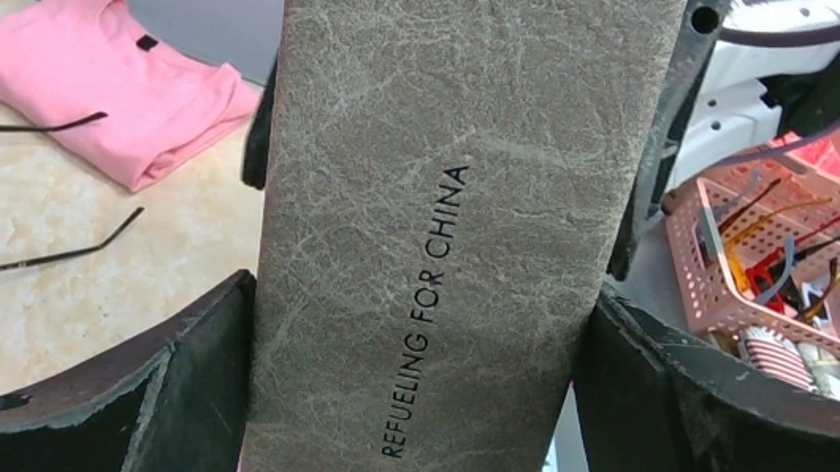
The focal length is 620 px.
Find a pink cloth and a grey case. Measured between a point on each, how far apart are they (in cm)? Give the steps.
Pink cloth: at (62, 59), depth ≈ 57.4 cm
Grey case: at (482, 30), depth ≈ 10.0 cm
Gap in the image plane ≈ 35.5 cm
Depth gap = 57.4 − 10.0 = 47.4 cm
Straight-line distance = √(gap in the image plane² + depth gap²) = √(35.5² + 47.4²) = 59.2 cm
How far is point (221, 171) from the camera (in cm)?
59.9
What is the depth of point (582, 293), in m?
0.113
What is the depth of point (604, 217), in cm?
10.8
